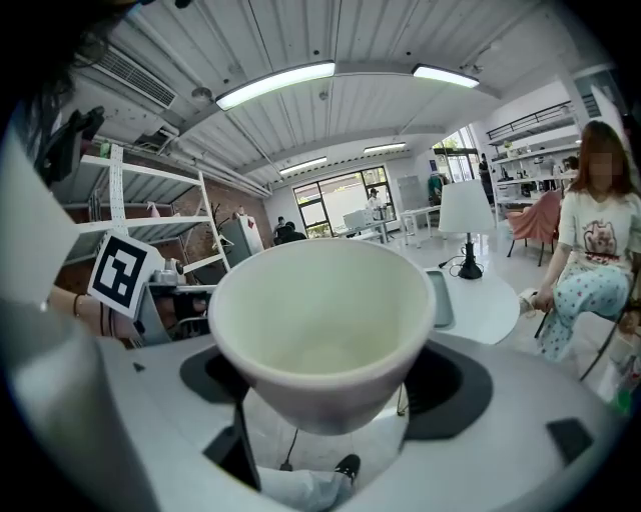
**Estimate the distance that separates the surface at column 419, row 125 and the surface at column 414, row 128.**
Roughly 17.3 centimetres

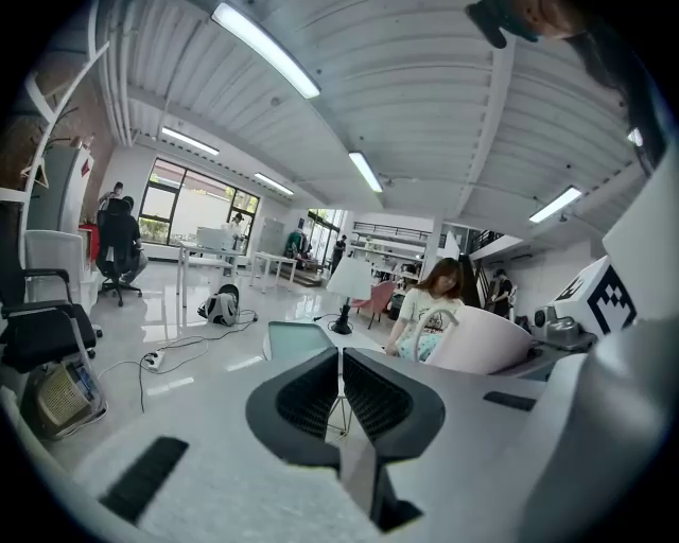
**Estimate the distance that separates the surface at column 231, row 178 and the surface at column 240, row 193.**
Roughly 65.4 centimetres

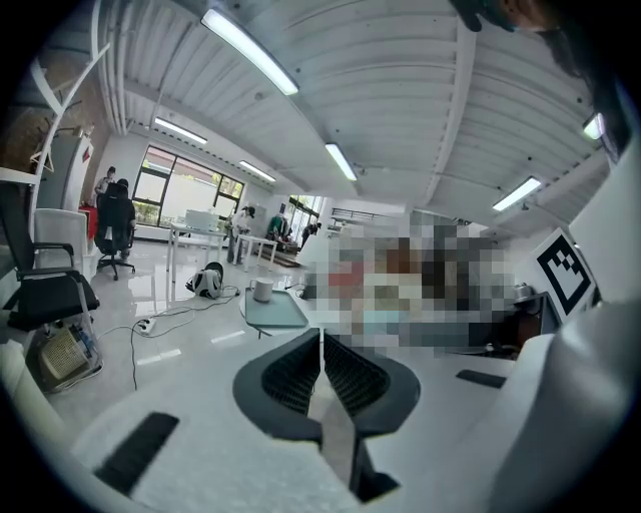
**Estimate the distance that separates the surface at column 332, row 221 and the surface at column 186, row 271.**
Roughly 373.1 centimetres

